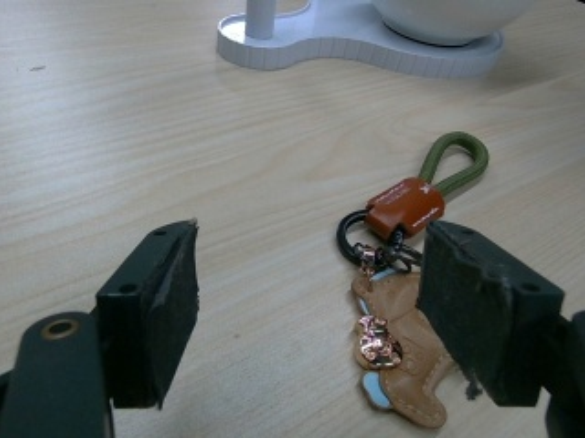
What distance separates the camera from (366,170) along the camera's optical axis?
0.21 metres

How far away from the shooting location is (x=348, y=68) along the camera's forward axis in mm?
288

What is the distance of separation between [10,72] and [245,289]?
20.1 centimetres

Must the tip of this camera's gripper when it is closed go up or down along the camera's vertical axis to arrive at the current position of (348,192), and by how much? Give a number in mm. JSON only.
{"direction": "up", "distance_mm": 21}

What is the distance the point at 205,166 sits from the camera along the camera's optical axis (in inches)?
7.59

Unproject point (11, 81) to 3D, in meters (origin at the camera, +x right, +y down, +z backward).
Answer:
(-0.160, -0.079, -0.218)

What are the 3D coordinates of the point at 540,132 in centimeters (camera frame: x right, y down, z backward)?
(16.2, -5.7, -26.4)

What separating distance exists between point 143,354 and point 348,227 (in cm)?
12.0

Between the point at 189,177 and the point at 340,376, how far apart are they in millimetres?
111

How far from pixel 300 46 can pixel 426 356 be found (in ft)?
0.73

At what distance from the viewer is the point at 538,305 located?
6.8cm

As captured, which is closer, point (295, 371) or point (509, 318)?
point (509, 318)

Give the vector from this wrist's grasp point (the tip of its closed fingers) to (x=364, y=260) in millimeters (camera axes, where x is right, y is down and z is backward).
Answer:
(23, 9, -44)

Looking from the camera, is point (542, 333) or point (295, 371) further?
point (295, 371)

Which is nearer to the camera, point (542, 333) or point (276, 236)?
point (542, 333)

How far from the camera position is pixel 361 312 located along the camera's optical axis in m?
0.15

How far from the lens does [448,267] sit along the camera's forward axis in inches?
3.42

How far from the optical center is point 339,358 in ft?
0.45

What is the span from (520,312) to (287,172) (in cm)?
14.3

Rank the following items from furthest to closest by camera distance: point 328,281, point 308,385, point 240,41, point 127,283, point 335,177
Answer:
1. point 240,41
2. point 335,177
3. point 328,281
4. point 308,385
5. point 127,283

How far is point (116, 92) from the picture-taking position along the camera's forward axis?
227 millimetres

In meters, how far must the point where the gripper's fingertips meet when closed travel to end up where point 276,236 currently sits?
0.06

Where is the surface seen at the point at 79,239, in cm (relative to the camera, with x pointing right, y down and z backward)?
(-8.4, 0.8, -15.2)

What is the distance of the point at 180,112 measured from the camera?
222 mm

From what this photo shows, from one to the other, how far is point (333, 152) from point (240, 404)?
139 millimetres

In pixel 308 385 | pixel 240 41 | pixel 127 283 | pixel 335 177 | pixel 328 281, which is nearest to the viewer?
pixel 127 283

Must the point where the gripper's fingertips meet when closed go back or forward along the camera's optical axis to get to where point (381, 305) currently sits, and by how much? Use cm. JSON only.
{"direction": "forward", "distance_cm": 3.3}
